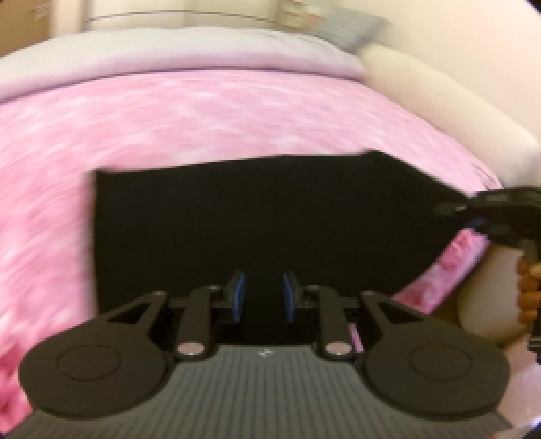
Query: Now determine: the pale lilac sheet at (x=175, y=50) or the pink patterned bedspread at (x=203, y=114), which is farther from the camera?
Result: The pale lilac sheet
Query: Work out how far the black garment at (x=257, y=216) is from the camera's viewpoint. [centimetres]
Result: 26.7 centimetres
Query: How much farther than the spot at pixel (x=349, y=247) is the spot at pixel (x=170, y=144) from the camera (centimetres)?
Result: 10.6 centimetres
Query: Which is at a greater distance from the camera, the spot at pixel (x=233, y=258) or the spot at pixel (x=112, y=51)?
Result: The spot at pixel (x=112, y=51)
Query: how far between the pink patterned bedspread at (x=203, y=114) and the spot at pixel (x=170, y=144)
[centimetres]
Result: 14.8 centimetres
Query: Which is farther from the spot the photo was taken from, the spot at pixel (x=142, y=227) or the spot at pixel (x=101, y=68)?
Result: The spot at pixel (x=101, y=68)
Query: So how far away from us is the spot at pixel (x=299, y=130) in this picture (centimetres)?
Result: 49.7 centimetres
